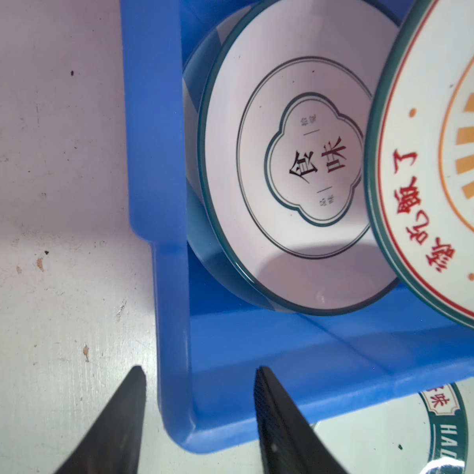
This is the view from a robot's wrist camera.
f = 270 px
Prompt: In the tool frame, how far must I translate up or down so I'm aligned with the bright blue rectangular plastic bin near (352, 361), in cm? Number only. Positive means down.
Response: 3.1

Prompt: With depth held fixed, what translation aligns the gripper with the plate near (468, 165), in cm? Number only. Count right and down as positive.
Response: [12.9, -5.8]

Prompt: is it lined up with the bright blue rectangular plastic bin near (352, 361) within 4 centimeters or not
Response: No.

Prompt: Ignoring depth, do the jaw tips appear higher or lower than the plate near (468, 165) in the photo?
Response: Lower.

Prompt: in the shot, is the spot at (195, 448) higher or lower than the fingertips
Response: Lower.

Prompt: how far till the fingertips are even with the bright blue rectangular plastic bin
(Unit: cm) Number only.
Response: 3.4

